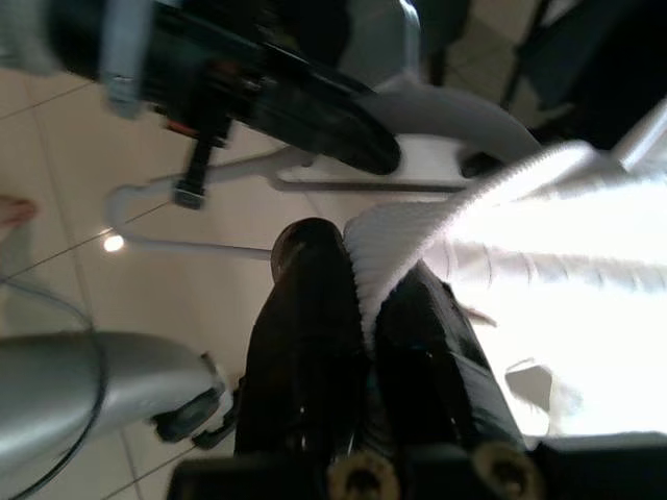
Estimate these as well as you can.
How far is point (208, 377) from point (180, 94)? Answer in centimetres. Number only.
35.9
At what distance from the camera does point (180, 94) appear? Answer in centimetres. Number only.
17.5
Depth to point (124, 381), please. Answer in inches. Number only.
13.5
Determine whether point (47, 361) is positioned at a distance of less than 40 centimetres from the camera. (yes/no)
Yes
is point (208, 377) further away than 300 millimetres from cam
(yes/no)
Yes
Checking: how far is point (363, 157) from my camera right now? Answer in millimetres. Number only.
208
